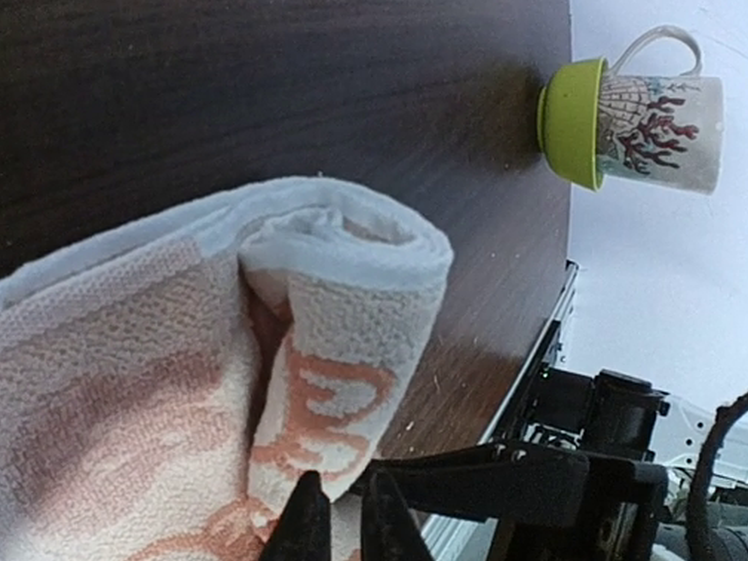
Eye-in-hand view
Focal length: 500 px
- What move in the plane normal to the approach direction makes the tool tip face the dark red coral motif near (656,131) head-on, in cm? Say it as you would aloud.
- right twenty-two centimetres, up three centimetres
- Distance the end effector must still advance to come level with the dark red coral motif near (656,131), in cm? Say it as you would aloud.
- twenty-five centimetres
